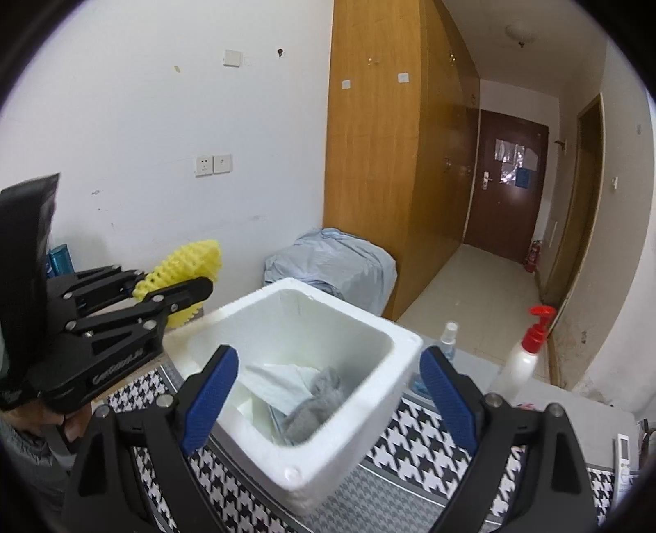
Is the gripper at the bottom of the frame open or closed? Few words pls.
Open, jaws apart
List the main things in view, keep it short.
White basin with cloths, yellow scrubber, red-topped pump bottle, clear bottle, patterned mat, wooden cabinet, covered bundle, door, fire extinguisher, grippers
How far is the spot located at (404, 352) from me, looking through this camera? Reply in plain English.
Depth: 19.9 cm.
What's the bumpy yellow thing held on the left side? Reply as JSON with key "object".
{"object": "yellow sponge or scrubbing mitt"}
